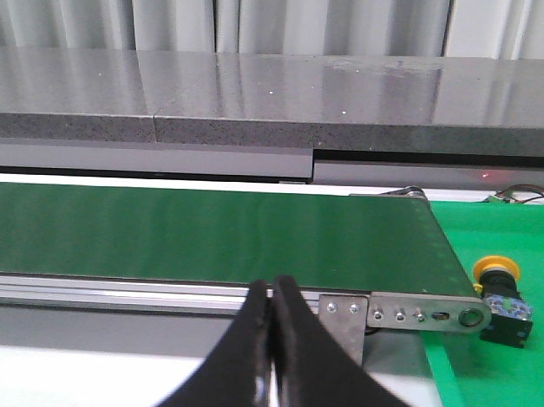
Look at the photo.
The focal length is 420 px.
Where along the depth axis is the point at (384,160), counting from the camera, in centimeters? roughly 60.3 centimeters
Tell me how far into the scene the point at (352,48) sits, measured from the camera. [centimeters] roughly 105.8 centimeters
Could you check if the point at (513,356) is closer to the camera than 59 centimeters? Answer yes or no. yes
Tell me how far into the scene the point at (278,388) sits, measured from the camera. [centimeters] roughly 10.0 centimeters
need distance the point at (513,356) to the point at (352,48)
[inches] roughly 34.7 inches
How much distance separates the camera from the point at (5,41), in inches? roughly 42.7 inches
